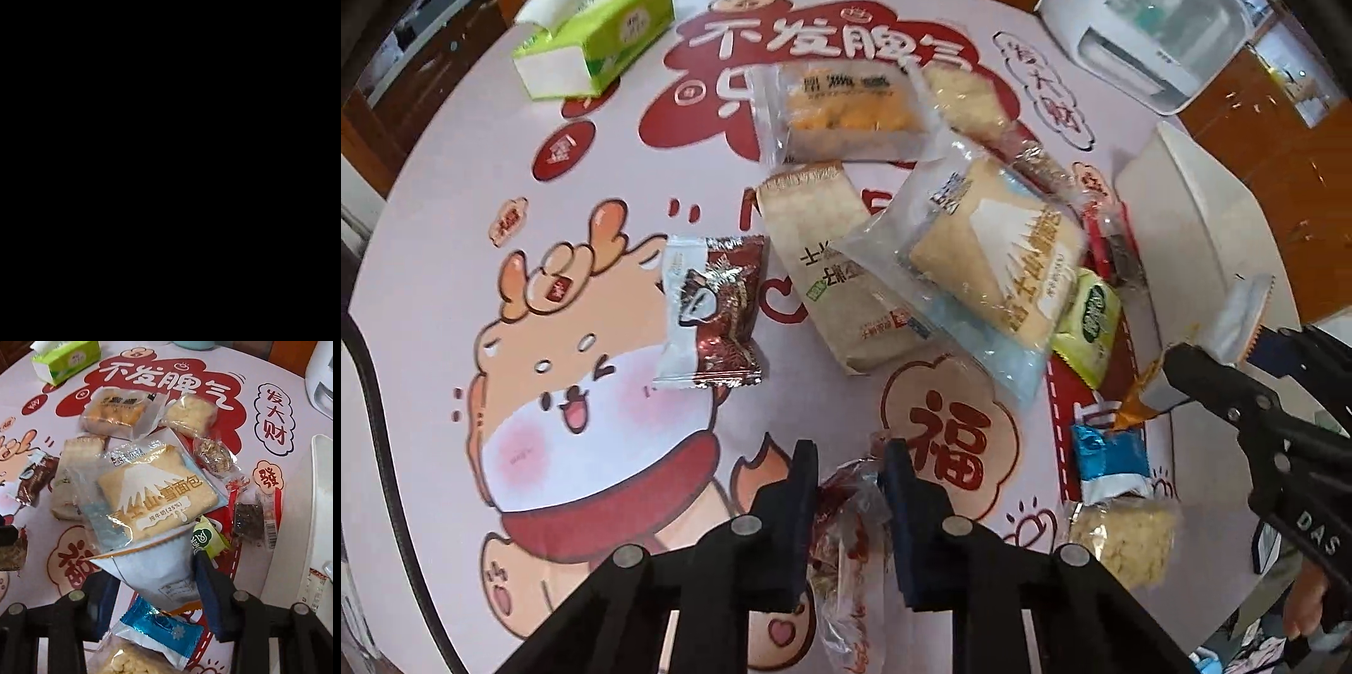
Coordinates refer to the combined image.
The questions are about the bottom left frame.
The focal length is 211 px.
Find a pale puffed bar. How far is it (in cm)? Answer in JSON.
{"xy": [191, 415], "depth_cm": 26.7}
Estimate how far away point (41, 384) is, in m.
0.367
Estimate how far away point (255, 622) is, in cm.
5.9
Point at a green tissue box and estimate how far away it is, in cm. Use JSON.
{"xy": [68, 357], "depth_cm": 32.6}
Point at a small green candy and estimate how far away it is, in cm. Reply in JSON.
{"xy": [207, 539], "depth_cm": 20.8}
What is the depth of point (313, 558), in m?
0.209
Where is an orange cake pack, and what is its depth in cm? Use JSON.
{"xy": [116, 412], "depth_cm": 25.6}
